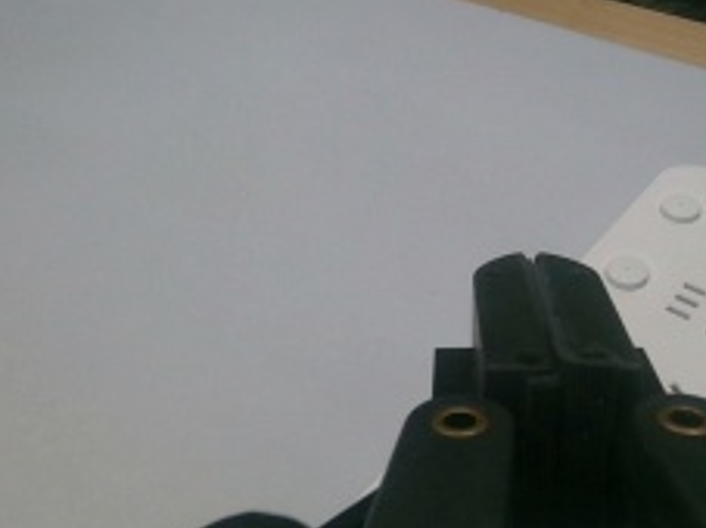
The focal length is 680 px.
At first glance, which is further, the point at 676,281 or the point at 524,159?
the point at 524,159

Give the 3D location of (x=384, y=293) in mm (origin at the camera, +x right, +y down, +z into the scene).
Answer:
(14, 12, 276)

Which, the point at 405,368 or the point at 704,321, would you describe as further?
the point at 405,368

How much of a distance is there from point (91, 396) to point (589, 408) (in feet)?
0.73

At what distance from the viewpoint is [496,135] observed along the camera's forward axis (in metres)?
0.35

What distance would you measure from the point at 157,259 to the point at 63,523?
12.0cm

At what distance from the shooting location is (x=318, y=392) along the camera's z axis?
9.63 inches

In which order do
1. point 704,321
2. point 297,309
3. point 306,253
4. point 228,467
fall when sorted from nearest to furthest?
point 704,321
point 228,467
point 297,309
point 306,253

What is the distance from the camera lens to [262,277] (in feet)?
0.96

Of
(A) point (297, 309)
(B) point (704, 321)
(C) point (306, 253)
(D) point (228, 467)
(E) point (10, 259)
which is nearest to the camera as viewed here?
(B) point (704, 321)

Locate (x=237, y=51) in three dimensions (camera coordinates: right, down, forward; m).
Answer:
(-0.072, -0.138, 0.455)

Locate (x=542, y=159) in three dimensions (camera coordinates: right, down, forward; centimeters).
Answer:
(9.6, -5.3, 33.1)

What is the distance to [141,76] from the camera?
444mm

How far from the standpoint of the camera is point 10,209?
13.84 inches

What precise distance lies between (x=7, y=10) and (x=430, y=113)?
0.36m

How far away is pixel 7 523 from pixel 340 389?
0.11 meters

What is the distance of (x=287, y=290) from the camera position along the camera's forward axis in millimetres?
285

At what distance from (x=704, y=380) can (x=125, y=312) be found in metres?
0.22

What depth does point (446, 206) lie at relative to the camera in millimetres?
313

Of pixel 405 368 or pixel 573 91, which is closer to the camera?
pixel 405 368

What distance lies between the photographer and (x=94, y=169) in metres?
0.37

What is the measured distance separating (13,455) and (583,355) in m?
0.23

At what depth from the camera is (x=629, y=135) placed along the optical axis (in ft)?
1.10
